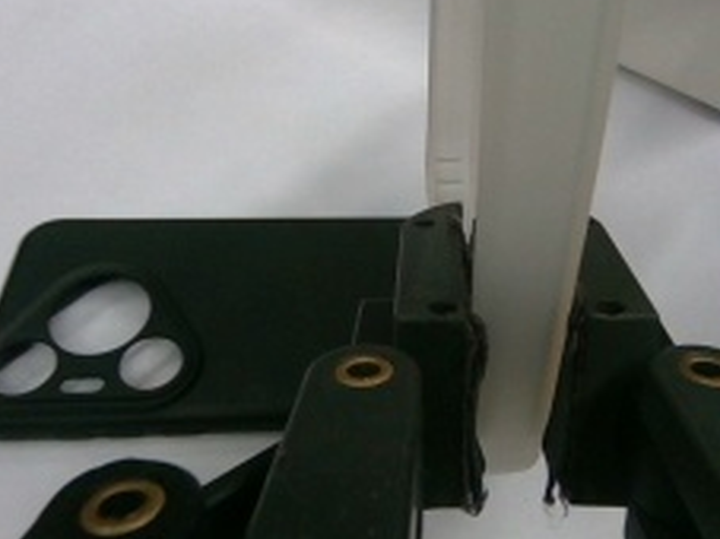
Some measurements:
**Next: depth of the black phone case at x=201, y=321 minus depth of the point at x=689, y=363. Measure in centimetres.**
Just about 14.6 centimetres.

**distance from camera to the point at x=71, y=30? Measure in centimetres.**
It's about 32.7 centimetres away.

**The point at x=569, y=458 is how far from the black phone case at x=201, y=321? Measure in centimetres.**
About 15.4 centimetres.

